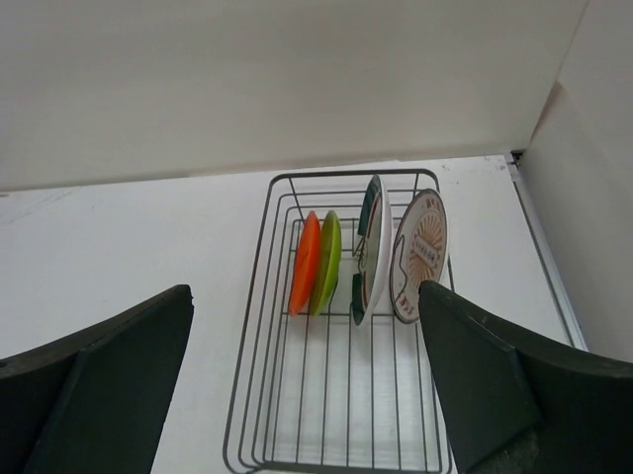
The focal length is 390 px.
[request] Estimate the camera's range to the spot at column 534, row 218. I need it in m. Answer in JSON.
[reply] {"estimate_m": 0.640}
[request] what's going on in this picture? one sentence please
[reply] a black wire rack holding a few colorful and patterned round dishes sits on a white surface, with two dark gripper fingers in the foreground.
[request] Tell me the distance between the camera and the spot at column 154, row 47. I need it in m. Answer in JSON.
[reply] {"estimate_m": 0.573}
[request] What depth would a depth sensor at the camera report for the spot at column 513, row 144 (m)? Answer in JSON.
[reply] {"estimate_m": 0.707}
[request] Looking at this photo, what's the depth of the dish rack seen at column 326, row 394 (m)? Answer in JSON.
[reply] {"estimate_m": 0.515}
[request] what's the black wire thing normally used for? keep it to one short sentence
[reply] it's used to hold dishes upright while they dry.
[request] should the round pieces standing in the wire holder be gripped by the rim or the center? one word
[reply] rim
